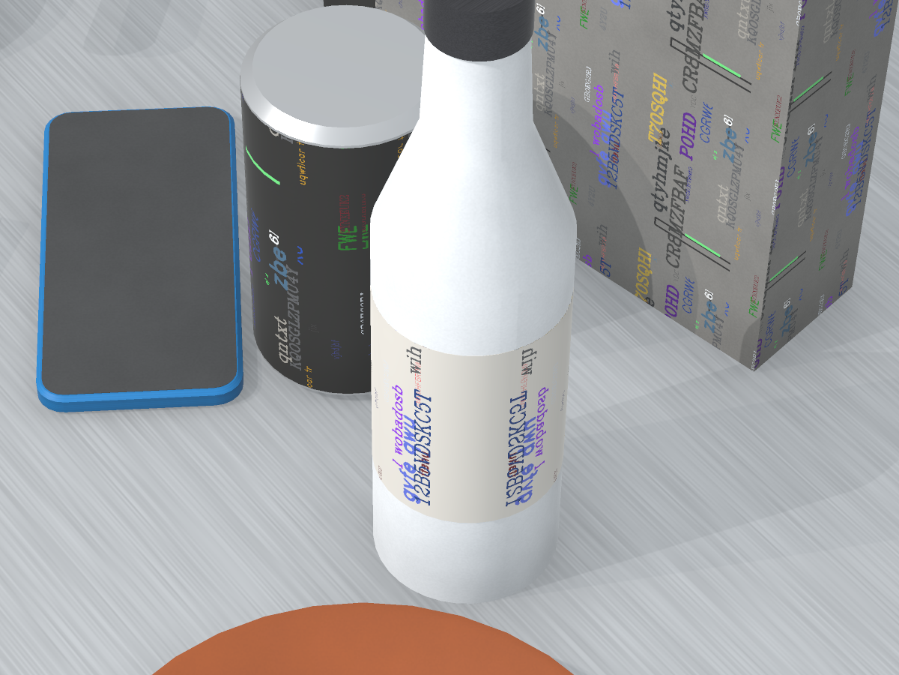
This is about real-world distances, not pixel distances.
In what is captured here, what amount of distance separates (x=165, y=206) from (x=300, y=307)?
103 millimetres

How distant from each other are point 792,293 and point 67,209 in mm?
258

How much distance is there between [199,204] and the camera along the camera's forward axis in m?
1.030

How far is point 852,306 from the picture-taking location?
1.011 meters

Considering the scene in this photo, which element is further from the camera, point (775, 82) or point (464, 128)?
point (775, 82)

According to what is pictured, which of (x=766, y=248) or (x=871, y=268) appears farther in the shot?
(x=871, y=268)

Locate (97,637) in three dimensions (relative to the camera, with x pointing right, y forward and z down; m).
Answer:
(-0.110, 0.908, 0.094)

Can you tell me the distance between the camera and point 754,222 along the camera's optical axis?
0.943m

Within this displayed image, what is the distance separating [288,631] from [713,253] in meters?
0.199

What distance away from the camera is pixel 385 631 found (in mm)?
886

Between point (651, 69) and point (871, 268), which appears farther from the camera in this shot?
point (871, 268)

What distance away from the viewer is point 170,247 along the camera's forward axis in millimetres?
1015

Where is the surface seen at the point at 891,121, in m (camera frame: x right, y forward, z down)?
(0.164, 1.077, -0.080)

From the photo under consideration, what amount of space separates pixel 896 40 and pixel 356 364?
0.277m

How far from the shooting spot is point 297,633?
885 millimetres

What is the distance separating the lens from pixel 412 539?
904 millimetres

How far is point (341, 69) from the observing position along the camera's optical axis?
90.9 cm
